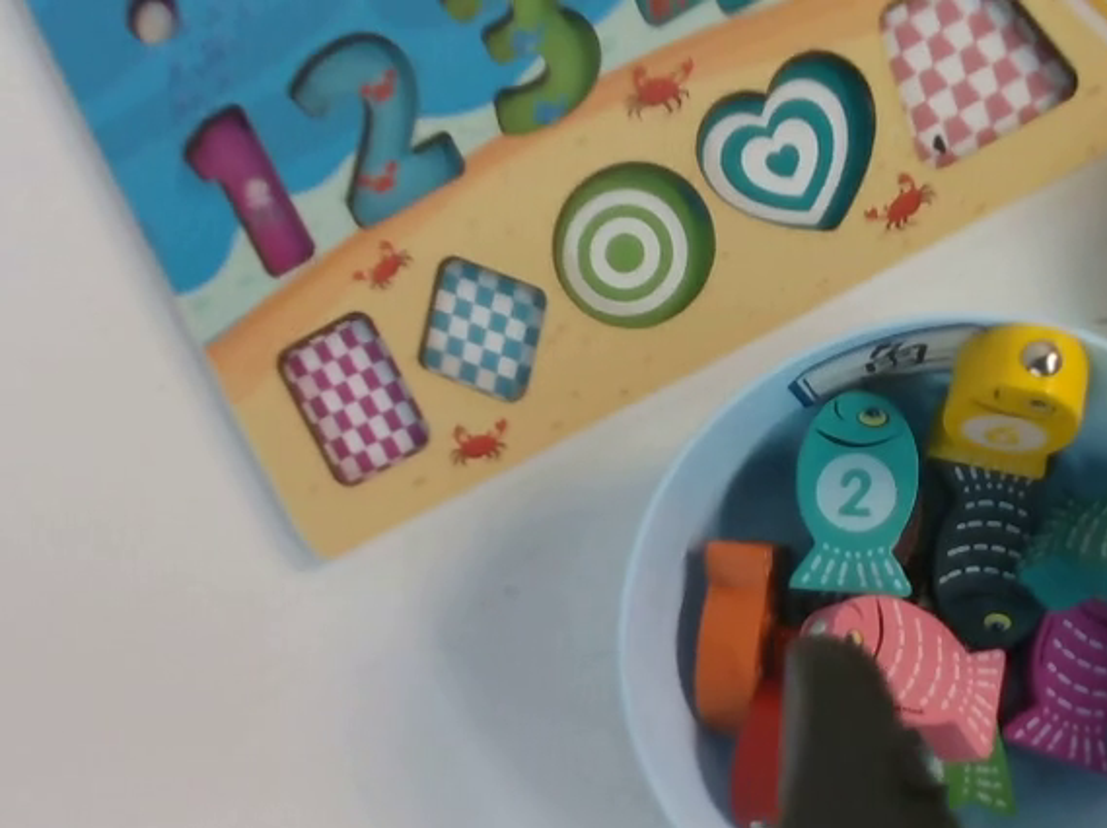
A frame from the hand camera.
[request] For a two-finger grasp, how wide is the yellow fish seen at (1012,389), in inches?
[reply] Around 0.9 in across.
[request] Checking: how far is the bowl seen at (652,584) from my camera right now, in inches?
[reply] 8.9 in from the camera.
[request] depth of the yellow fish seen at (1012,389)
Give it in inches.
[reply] About 8.1 in from the camera.
